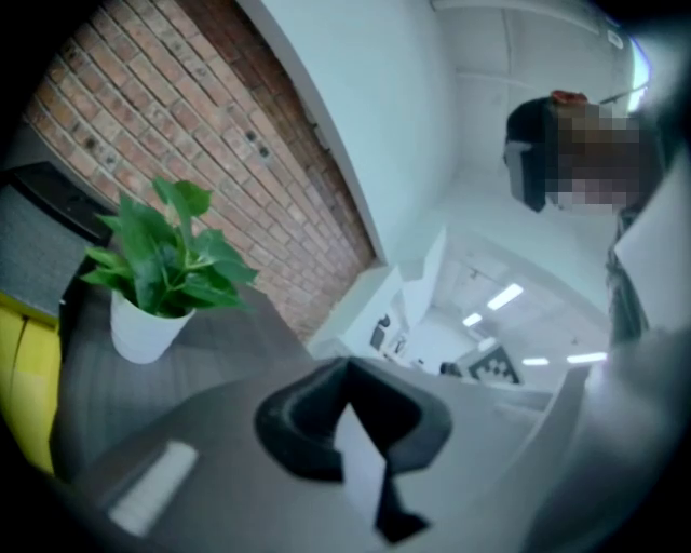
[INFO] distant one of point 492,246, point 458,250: point 458,250
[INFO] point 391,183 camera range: 0.78 m
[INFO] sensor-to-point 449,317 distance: 5.05 m
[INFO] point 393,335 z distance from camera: 3.33 m
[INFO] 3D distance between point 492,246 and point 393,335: 2.71 m
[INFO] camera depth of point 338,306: 1.22 m
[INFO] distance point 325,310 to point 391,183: 0.91 m
